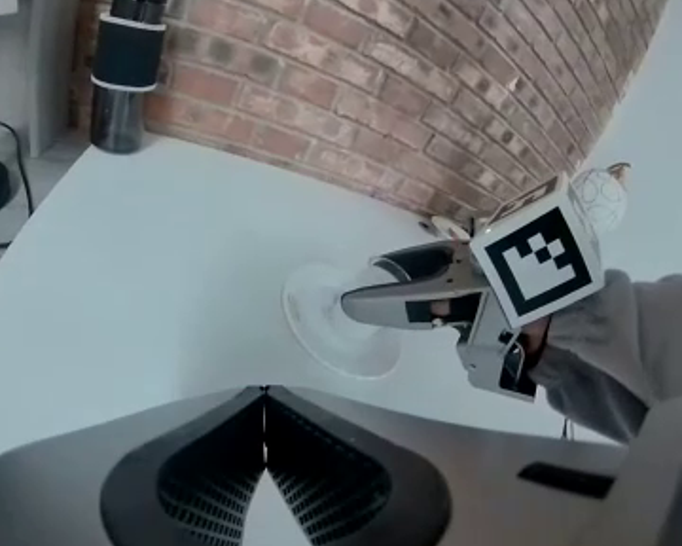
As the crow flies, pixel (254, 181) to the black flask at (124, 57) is 27 centimeters.
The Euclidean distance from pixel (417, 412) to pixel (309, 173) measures 48 centimeters.
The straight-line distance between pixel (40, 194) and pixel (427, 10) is 67 centimeters.
